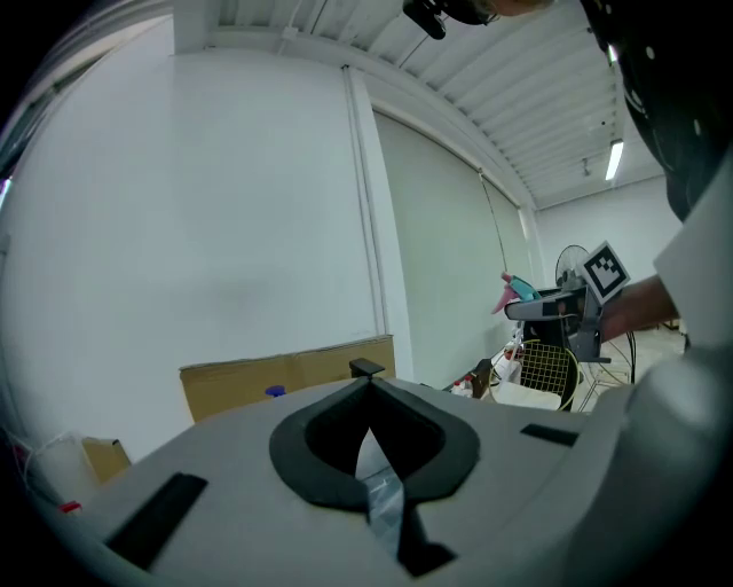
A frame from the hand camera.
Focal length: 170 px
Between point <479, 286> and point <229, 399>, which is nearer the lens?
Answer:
point <229, 399>
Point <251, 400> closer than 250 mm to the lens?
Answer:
No.
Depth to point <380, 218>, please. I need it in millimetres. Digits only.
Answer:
622
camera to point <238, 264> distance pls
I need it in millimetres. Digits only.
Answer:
403
